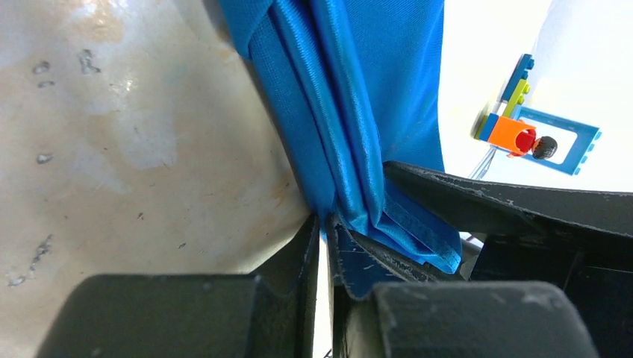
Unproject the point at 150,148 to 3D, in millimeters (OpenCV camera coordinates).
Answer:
(-39, -7, 74)

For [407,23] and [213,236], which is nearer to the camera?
[213,236]

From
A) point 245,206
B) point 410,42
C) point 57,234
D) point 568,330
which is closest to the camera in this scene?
point 568,330

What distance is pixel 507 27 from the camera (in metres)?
0.298

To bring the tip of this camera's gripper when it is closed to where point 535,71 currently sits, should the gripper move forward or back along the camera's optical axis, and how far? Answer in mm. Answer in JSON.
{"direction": "forward", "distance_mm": 377}

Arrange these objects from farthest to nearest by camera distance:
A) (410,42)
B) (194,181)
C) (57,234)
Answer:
(410,42) → (194,181) → (57,234)

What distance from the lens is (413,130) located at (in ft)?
0.578

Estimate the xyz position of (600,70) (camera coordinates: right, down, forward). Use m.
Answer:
(0.419, -0.164, 0.480)

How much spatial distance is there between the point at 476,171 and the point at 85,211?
570 mm

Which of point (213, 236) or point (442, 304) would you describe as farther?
point (213, 236)

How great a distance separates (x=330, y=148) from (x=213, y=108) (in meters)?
0.047

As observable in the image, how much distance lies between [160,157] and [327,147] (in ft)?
0.190

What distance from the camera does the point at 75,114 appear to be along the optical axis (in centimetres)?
5.9

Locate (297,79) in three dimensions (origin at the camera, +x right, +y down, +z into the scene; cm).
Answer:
(-0.7, -3.0, 9.8)

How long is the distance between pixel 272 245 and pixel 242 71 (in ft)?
0.173

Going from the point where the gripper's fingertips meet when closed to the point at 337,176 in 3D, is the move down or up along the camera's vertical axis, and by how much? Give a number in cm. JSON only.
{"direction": "up", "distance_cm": 2.0}

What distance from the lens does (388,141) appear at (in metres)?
0.158

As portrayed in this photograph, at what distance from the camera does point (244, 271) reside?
8.2 centimetres

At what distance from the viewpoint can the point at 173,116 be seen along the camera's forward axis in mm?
75

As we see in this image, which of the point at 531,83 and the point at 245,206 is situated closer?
the point at 245,206

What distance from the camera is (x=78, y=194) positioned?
0.215 feet

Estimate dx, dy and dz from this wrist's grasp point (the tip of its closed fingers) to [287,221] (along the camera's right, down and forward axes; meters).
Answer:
(-0.014, -0.001, -0.014)

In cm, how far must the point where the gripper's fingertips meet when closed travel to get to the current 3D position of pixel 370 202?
2.4

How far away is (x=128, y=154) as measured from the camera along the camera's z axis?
0.231 feet

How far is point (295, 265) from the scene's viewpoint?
0.094m

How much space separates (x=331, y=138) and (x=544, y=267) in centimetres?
11.2

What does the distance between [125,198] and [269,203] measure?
0.053m
